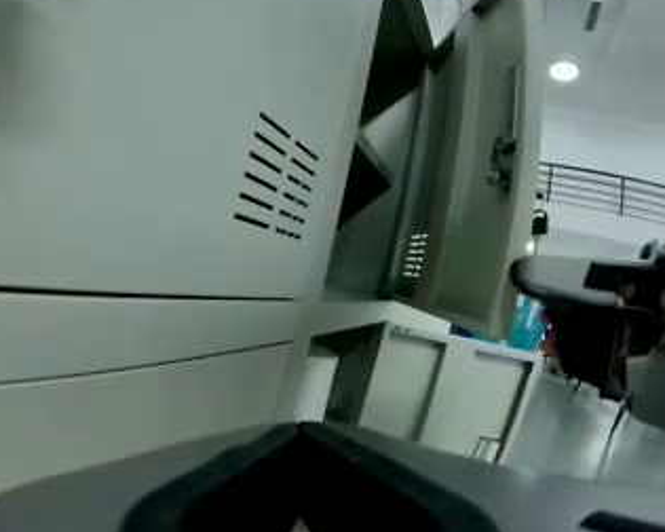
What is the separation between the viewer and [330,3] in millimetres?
187

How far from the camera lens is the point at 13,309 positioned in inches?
2.74

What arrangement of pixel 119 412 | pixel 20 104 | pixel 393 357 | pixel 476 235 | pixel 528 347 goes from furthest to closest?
pixel 528 347
pixel 393 357
pixel 476 235
pixel 119 412
pixel 20 104

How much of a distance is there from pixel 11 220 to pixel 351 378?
0.509 m

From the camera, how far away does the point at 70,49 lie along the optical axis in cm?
6.9

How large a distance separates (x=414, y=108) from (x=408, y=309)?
0.341 meters

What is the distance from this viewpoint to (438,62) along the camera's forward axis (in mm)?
476

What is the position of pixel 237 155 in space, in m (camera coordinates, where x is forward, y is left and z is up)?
(0.147, 0.046, 0.055)

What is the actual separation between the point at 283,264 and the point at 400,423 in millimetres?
404

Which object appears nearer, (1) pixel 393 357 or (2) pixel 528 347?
(1) pixel 393 357

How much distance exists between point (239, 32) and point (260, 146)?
0.192ft

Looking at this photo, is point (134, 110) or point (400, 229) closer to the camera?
point (134, 110)

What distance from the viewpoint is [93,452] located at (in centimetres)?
9.9

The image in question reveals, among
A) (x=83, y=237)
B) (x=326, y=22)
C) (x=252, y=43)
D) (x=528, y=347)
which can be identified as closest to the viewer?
(x=83, y=237)

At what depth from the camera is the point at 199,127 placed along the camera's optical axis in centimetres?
12.3

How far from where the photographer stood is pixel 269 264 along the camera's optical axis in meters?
0.188

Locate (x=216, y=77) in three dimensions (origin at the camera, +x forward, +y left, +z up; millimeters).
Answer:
(124, 50, 85)

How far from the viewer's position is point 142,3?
8.4 cm

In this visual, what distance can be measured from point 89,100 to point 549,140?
7354 mm

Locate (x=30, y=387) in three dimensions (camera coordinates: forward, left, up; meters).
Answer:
(0.075, 0.100, -0.042)

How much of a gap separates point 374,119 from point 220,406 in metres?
0.539

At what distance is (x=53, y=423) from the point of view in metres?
0.083

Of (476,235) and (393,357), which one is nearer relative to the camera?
(476,235)
